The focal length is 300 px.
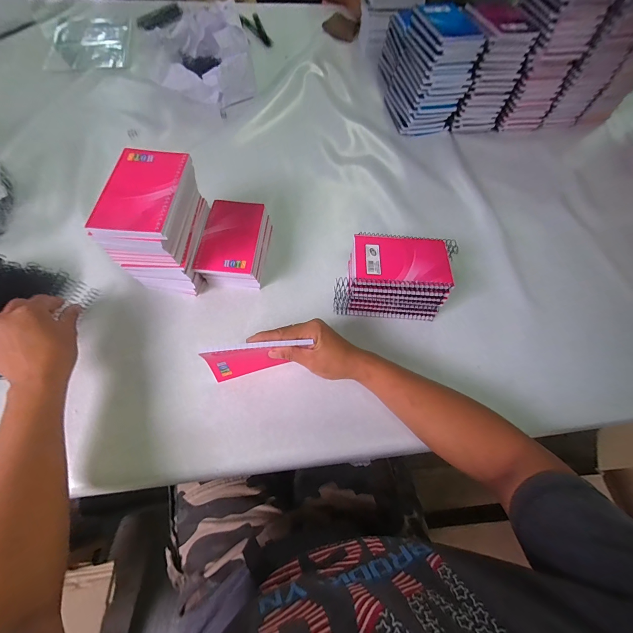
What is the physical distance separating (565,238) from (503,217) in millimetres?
114

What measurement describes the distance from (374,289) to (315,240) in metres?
0.186

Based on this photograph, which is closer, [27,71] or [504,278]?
[504,278]

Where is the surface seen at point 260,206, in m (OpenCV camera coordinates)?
(-0.087, -0.172, 0.466)

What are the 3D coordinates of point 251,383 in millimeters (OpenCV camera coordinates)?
(-87, 89, 395)

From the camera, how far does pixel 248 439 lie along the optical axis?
36.4 centimetres

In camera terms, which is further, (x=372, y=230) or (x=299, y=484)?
(x=372, y=230)

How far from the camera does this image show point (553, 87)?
0.616 m

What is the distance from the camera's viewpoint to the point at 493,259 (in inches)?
19.64

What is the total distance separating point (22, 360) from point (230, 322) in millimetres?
224

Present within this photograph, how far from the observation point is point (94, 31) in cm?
79.5

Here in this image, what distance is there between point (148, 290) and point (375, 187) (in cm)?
45.5

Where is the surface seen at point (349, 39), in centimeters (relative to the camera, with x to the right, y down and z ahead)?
(9.0, -76.2, 81.9)

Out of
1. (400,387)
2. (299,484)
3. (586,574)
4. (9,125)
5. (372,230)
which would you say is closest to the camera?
(586,574)

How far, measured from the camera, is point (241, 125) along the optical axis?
65.3 centimetres

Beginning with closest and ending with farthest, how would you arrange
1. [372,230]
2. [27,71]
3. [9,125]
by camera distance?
1. [372,230]
2. [9,125]
3. [27,71]

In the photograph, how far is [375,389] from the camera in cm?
35.8

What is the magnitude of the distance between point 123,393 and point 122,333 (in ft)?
0.282

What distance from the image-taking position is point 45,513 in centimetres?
25.7

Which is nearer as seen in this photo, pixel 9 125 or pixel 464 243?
pixel 464 243

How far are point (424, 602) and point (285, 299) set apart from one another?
1.180ft

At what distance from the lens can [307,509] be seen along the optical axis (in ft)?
1.424

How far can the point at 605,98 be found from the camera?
2.327 ft
